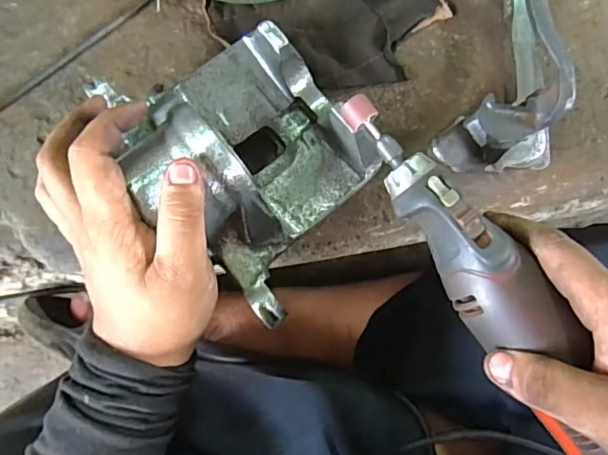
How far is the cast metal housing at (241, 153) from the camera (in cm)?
29.1
